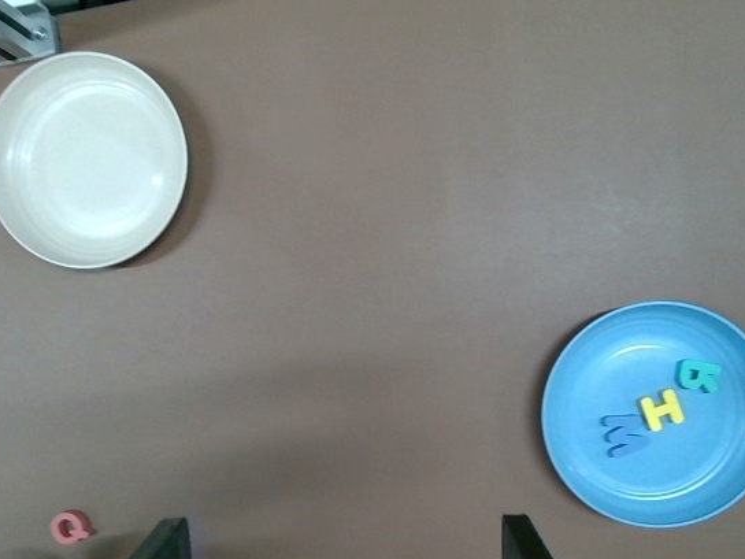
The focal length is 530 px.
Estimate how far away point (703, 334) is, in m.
0.463
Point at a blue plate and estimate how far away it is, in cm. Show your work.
Pixel: (675, 476)
Edges: (661, 302), (661, 526)
Apparent size = 526 − 302 = 224 px
Actual size ≈ 19.7 cm
Depth = focal length × actual size / apparent size = 530 × 19.7 / 224 = 46.6 cm
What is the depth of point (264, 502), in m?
0.513
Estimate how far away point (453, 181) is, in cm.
48.4
